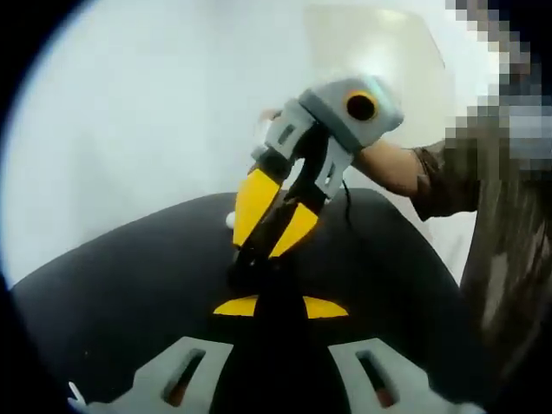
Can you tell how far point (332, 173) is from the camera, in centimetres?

Around 15.2cm.

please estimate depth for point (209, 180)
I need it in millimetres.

Around 784mm.

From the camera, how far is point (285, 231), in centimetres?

Its depth is about 12.0cm.

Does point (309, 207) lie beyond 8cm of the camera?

yes

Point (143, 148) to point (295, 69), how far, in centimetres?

The distance is about 60.8cm.

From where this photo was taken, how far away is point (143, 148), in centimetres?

The depth is 47.7cm.

